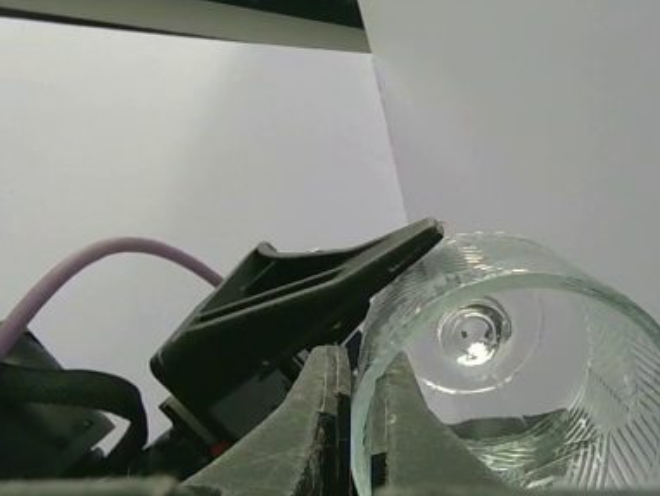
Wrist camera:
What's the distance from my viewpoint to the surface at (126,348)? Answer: 676 mm
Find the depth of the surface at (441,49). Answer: 834 mm
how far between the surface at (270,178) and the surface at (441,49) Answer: 264 mm
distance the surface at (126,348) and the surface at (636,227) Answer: 519 mm
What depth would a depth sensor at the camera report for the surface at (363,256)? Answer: 210 mm
